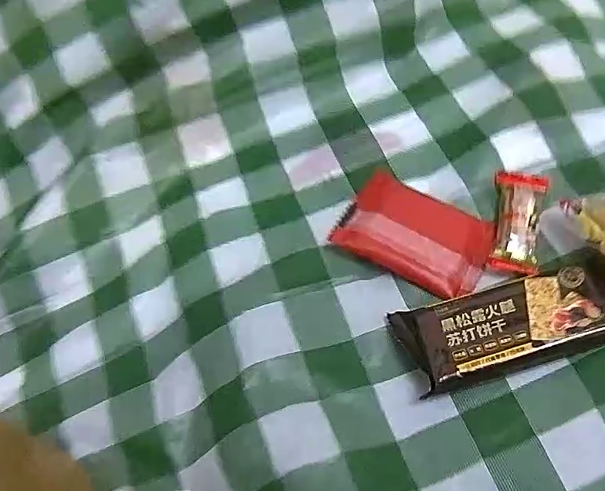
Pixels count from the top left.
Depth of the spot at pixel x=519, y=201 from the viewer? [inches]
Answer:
12.3 inches
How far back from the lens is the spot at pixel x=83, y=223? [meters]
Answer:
0.383 meters
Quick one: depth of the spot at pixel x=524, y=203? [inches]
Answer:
12.2 inches
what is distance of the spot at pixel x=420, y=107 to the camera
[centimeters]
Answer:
38.6 centimeters
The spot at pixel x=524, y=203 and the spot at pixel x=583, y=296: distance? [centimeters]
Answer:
6.9 centimeters
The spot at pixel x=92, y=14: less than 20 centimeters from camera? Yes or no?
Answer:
No
